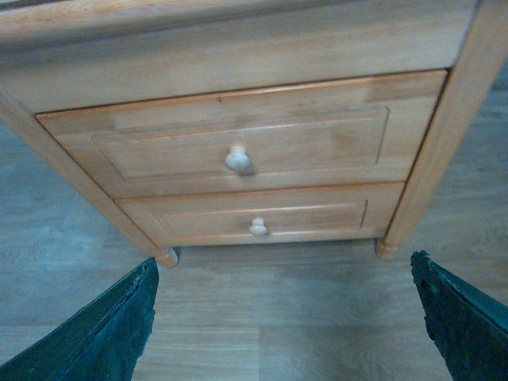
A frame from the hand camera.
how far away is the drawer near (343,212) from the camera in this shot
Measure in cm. About 41.7 centimetres from the camera.
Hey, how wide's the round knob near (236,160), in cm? roughly 2.3 centimetres
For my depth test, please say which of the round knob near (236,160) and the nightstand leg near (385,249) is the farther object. I think the nightstand leg.
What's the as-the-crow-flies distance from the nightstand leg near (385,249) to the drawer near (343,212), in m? About 0.168 metres apart.
